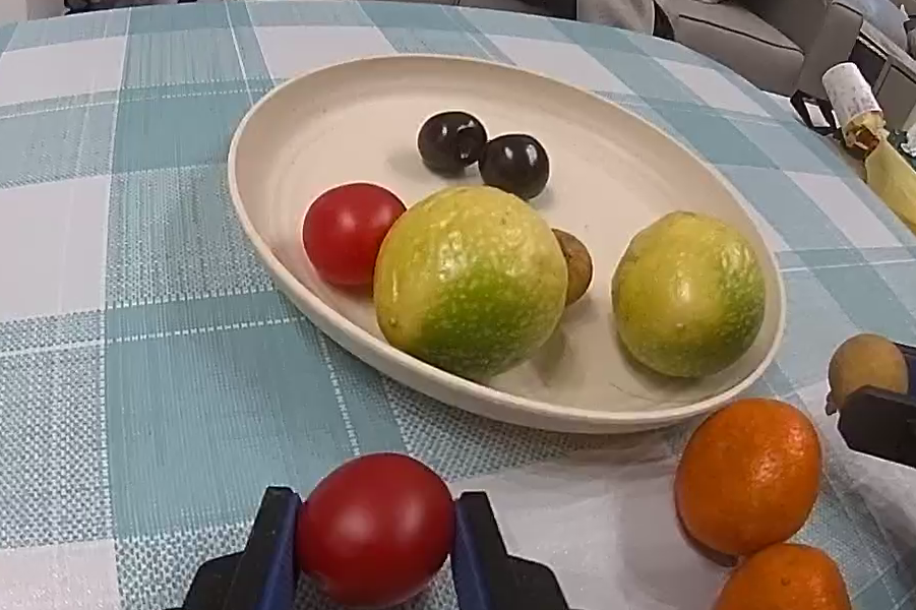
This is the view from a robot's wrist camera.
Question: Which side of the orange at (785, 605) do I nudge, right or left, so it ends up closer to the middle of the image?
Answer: right

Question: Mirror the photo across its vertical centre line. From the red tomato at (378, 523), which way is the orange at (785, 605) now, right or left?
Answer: left

